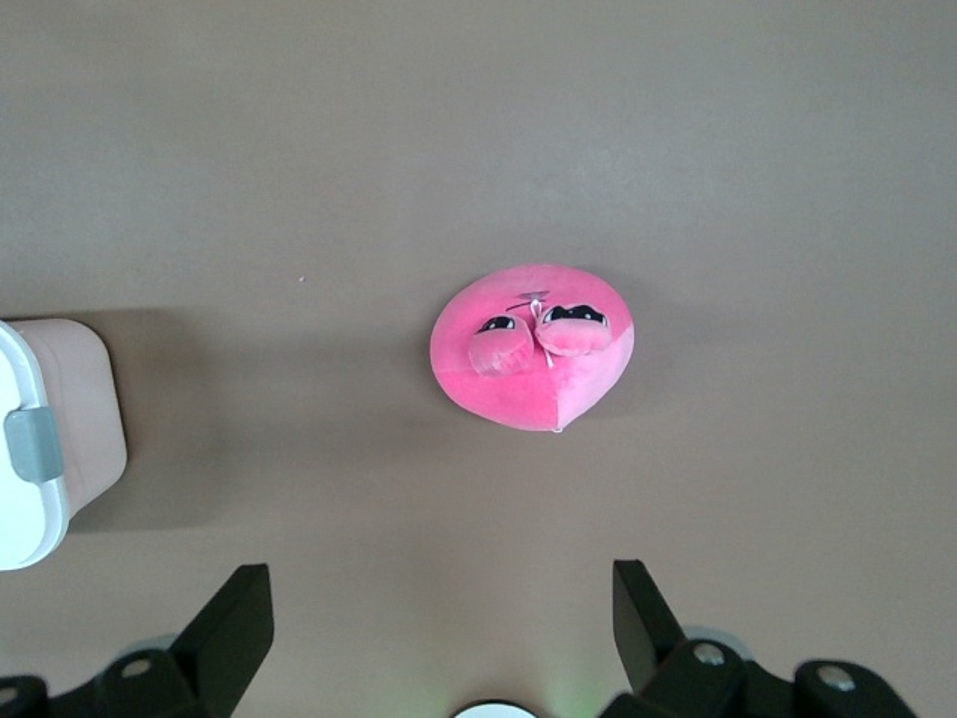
Question: Looking at the image, how far left or right of the fingertips is the toy? Roughly is fine.
Answer: right 53 millimeters

Question: Would moving the gripper 430 millimeters in its pointing direction leave it still before the toy? Return a boolean.
Answer: false

